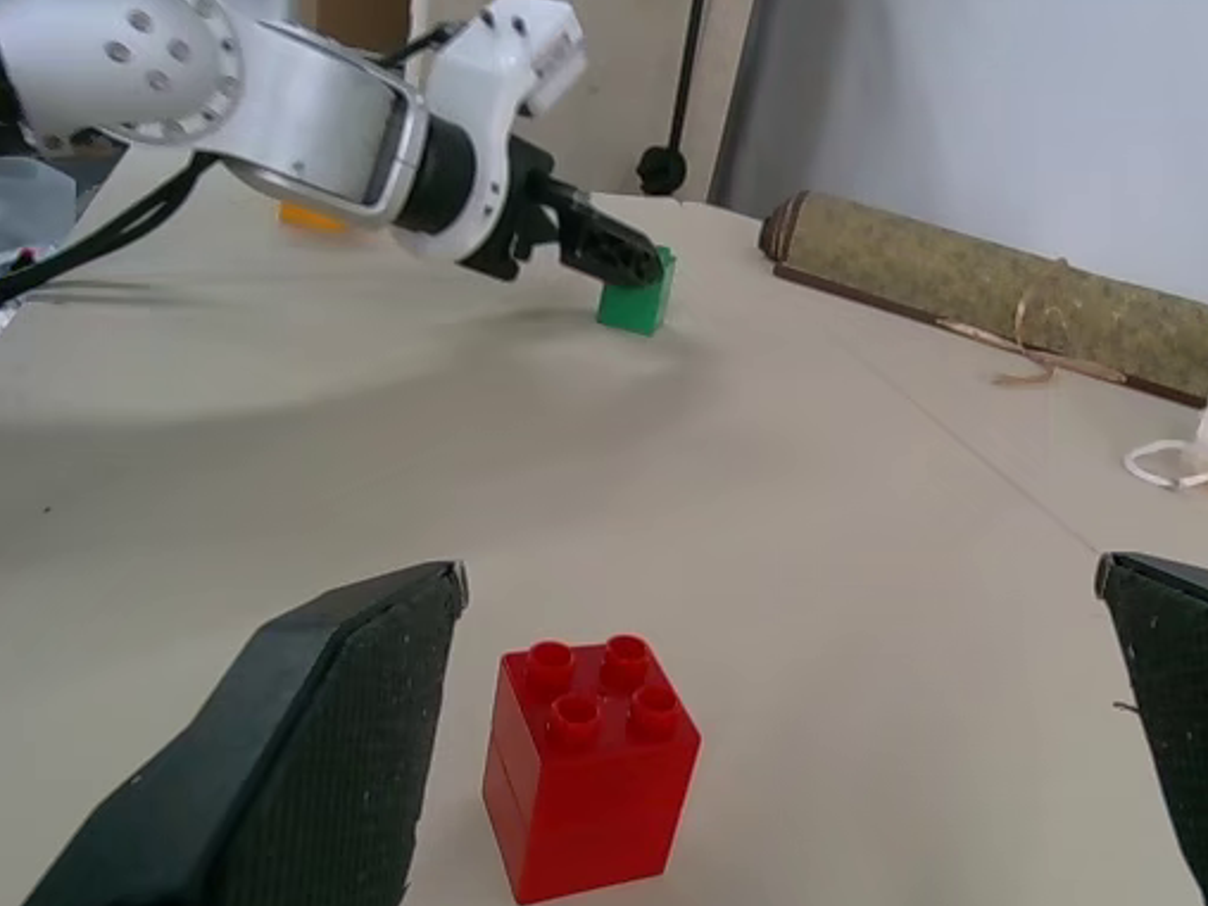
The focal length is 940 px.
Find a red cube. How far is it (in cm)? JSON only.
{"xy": [586, 766], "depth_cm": 16.6}
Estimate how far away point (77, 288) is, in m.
0.37
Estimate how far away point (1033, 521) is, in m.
0.40
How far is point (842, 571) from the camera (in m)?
0.32
